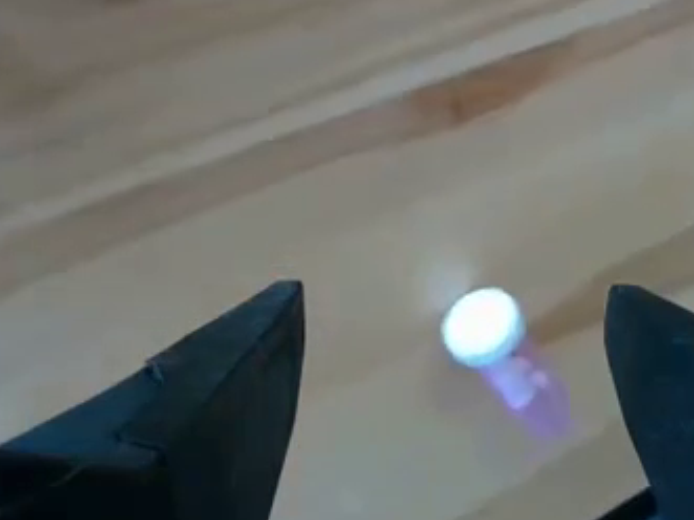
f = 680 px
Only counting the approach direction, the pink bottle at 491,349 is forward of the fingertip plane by 11cm.
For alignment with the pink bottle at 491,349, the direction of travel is right.
